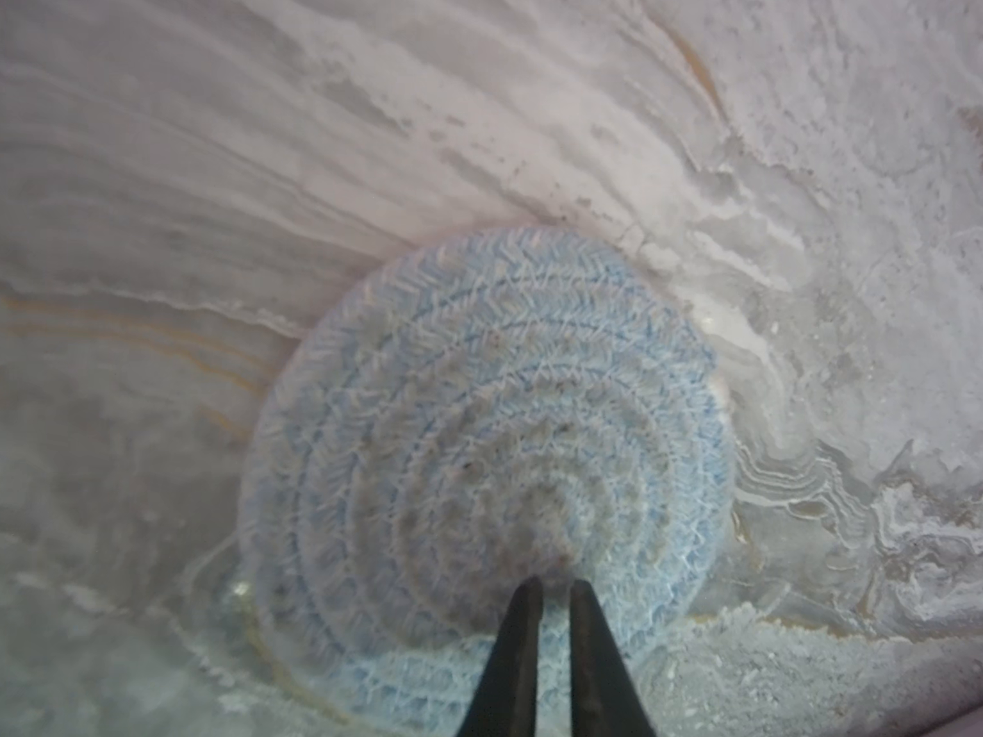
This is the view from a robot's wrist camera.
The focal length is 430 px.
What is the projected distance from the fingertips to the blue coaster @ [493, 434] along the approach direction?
0.9 centimeters.
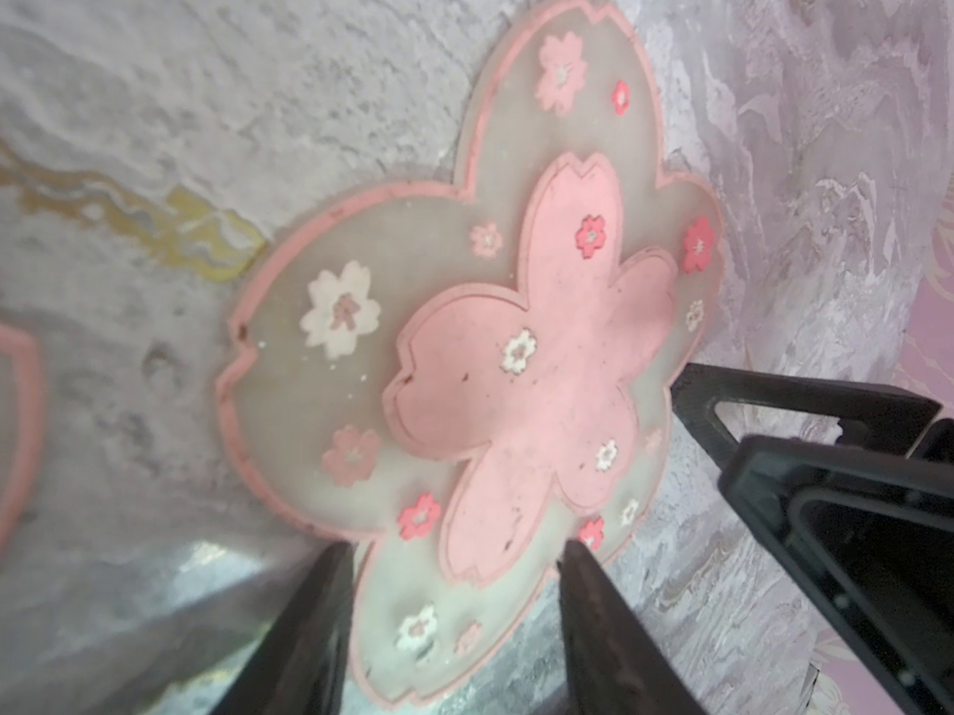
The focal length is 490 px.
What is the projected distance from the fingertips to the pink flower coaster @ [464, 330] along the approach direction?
2.6 centimeters.
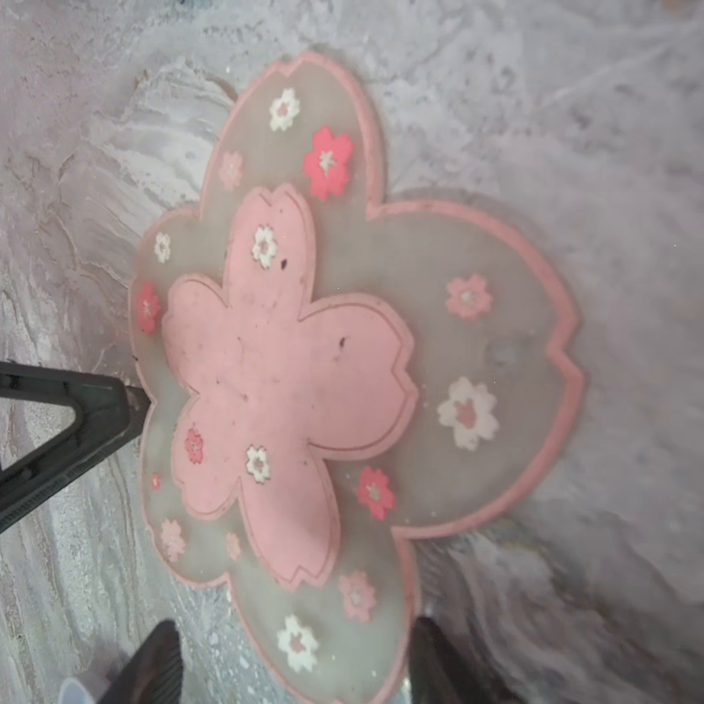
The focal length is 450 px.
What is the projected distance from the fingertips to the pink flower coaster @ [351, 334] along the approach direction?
3.9 centimeters.
